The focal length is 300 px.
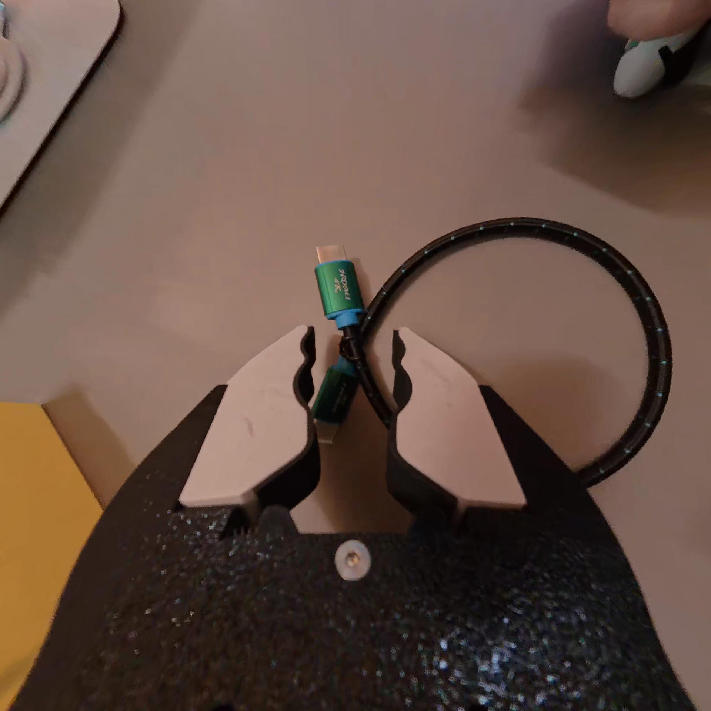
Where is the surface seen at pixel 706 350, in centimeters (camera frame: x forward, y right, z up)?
(12.9, 15.1, 0.2)

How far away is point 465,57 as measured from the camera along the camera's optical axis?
167mm

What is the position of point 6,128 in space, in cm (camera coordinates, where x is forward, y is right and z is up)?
(22.6, -26.4, 17.2)

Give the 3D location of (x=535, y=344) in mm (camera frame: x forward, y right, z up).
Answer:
(142, 86, 5)

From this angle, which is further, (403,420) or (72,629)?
(403,420)

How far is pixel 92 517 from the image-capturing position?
0.544 ft

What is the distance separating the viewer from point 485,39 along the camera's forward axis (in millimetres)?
166

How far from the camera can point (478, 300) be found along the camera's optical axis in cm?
15.0

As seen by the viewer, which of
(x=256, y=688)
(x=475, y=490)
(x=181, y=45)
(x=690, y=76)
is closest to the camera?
(x=256, y=688)

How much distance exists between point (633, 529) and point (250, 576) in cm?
16.0

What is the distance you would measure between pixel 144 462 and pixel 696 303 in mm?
214

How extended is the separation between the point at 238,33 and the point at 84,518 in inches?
12.39

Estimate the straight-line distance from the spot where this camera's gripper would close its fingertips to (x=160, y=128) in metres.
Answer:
0.205

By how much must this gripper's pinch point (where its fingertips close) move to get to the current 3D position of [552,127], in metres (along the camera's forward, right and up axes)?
(0.010, 0.102, 0.106)

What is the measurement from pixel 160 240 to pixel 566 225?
0.231 metres

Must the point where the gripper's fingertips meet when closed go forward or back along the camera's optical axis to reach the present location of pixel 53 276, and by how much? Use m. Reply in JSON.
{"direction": "forward", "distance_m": 0.062}

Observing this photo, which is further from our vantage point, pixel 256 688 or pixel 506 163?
pixel 506 163

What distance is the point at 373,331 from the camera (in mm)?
159

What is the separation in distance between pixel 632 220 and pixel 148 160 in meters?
0.286

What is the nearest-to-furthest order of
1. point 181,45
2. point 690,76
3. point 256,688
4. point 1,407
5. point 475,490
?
point 256,688 → point 475,490 → point 690,76 → point 1,407 → point 181,45

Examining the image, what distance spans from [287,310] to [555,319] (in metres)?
0.137

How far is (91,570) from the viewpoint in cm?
5.1

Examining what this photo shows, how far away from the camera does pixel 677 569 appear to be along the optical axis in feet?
0.398

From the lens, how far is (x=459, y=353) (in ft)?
0.488

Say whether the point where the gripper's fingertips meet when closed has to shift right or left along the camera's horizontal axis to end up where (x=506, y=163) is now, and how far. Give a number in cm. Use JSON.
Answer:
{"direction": "right", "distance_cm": 7.9}

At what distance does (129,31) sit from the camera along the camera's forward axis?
0.220 m

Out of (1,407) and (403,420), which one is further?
(1,407)
